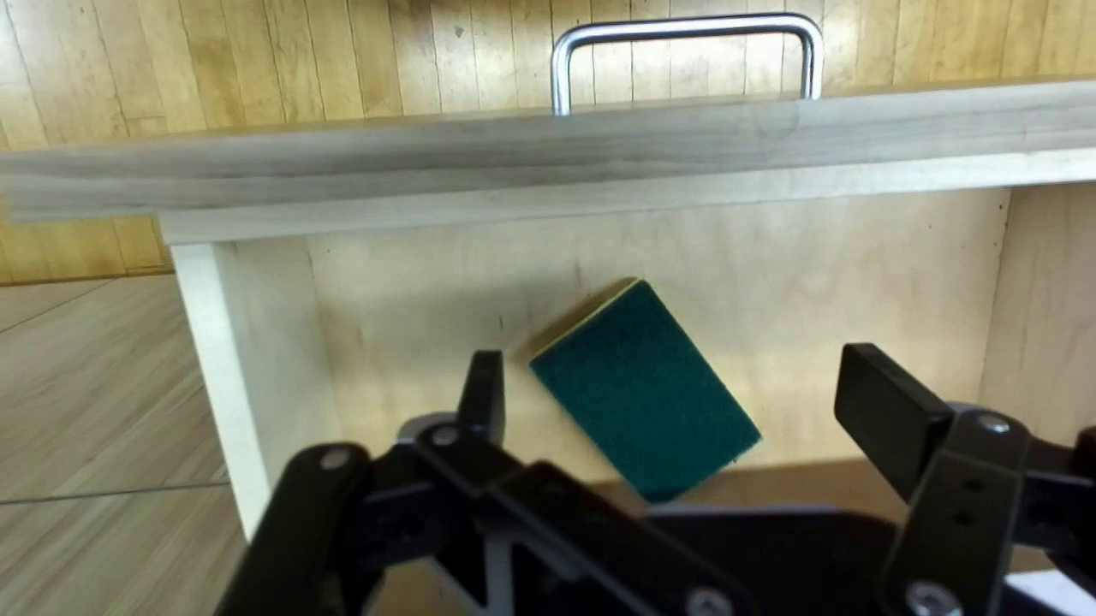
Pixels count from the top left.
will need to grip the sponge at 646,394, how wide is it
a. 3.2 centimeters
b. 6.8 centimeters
b

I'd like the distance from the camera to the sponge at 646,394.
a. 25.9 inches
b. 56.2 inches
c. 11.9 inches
c

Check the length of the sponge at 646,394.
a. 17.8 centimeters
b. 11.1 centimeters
b

